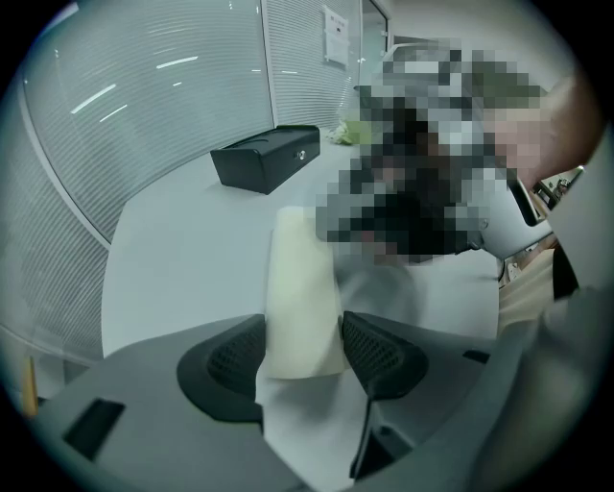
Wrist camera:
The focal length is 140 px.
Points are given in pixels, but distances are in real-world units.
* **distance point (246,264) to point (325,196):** 17.0 centimetres
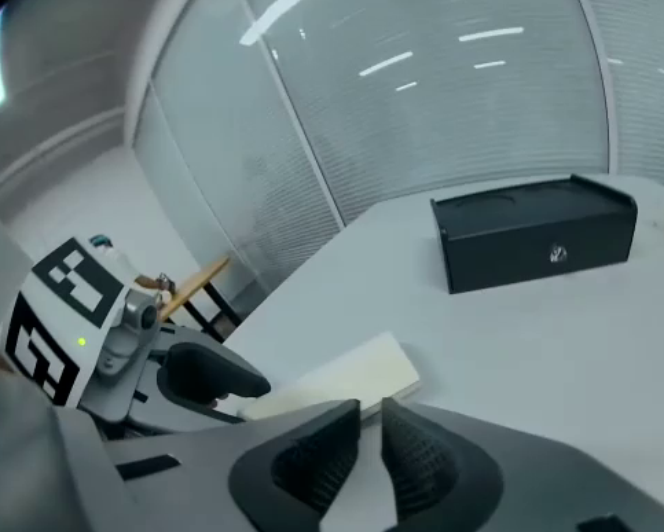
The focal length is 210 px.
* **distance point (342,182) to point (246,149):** 63.6 centimetres
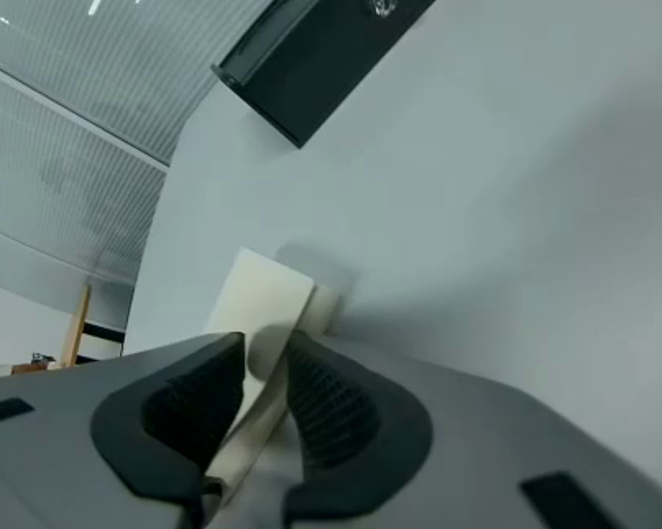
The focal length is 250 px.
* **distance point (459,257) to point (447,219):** 1.8 centimetres
